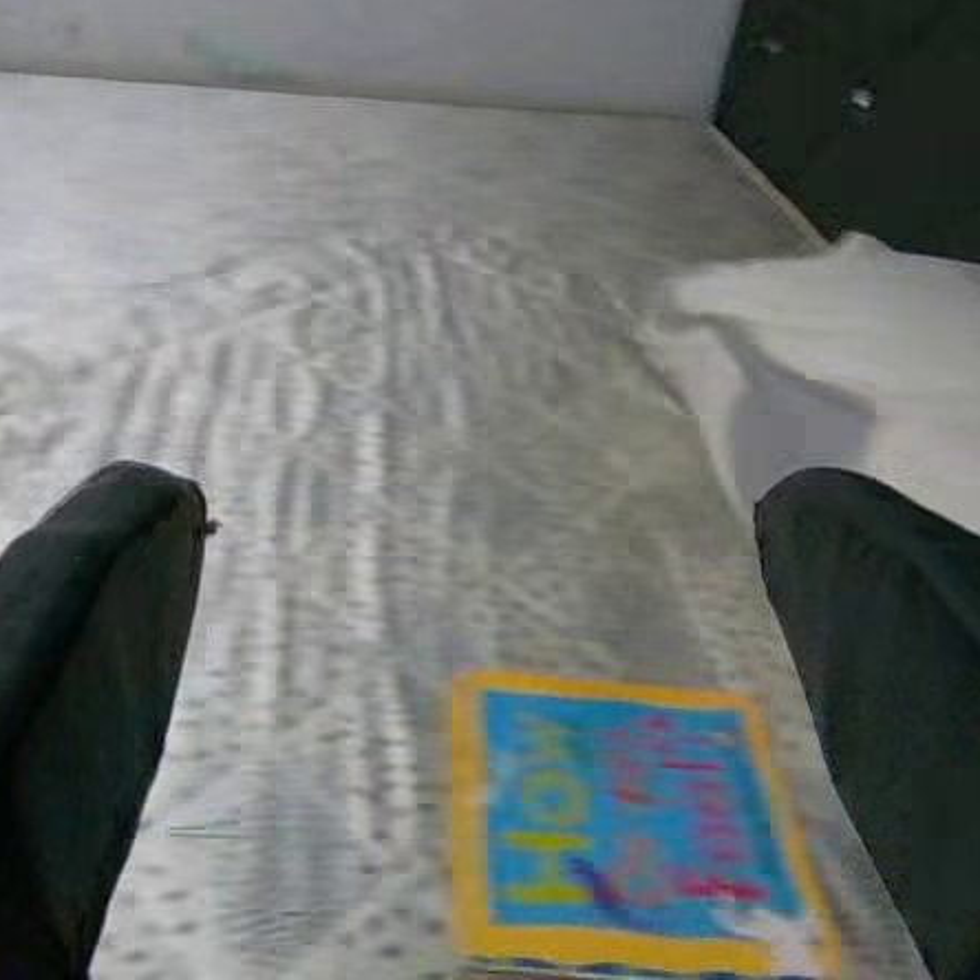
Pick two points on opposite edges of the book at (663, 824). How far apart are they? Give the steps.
Actual size ≈ 19.4 cm
Opposite edges: (454, 819), (804, 829)
Size in the image = sqrt((804 - 454)^2 + (829 - 819)^2) = 350 px
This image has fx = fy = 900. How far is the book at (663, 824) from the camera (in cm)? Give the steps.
Distance from the camera = focal length * actual size / size in the image = 900 * 19.4 / 350 = 49.9 cm
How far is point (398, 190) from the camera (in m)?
1.168
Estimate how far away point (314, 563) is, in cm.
62.1
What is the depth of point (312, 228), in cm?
105.4
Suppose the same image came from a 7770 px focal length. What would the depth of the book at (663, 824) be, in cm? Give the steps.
Distance from the camera = focal length * actual size / size in the image = 7770 * 19.4 / 350 = 430.7 cm
